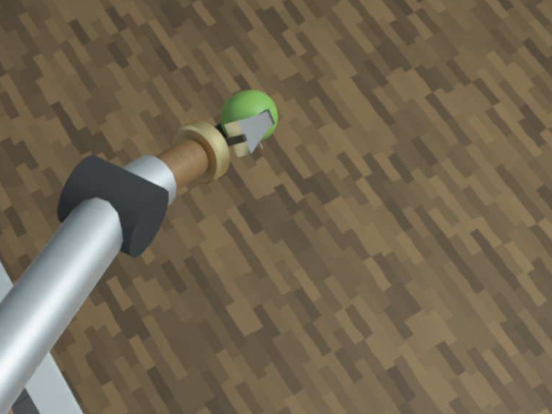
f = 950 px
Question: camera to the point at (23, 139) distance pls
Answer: 2.33 m.

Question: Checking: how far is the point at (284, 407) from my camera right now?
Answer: 2.06 m.

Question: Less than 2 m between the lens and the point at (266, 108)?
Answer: Yes.

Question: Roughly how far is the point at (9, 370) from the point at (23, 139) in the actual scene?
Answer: 1.57 m.

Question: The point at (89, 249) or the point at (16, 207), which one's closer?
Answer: The point at (89, 249).

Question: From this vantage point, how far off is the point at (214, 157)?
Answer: 1.13 m.

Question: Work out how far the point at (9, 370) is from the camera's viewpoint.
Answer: 0.84 m.

